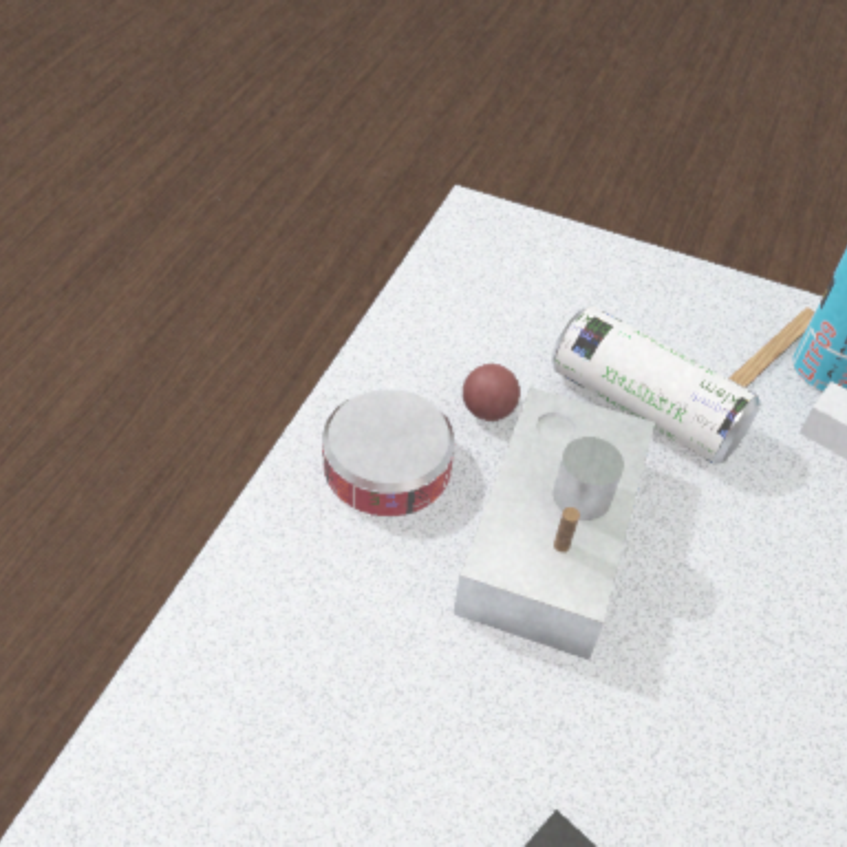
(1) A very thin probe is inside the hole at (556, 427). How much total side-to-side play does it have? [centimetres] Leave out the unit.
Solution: 2.5
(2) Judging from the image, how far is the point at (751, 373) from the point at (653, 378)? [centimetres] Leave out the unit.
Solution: 10.8
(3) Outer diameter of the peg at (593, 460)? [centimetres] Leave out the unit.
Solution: 3.5
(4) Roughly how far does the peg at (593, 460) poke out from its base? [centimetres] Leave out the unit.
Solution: 3.5
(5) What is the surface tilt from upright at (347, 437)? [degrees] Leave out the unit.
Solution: 90
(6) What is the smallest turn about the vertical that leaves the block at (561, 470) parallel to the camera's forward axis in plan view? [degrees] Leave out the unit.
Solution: 15
